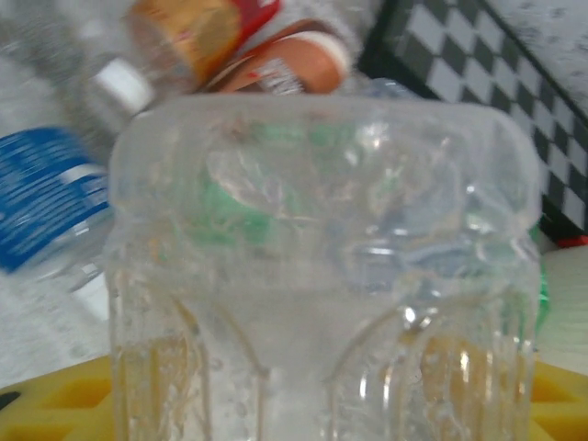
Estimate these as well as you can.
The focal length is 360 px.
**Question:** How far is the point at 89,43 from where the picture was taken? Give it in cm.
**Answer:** about 23.0 cm

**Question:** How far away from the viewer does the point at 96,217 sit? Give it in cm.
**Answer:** about 16.3 cm

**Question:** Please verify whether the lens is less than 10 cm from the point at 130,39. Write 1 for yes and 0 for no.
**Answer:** 0

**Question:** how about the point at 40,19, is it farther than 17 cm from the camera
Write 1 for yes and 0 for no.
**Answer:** 1

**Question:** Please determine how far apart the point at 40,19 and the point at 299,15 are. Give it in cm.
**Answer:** about 20.1 cm

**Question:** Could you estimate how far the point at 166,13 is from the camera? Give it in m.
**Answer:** about 0.207 m

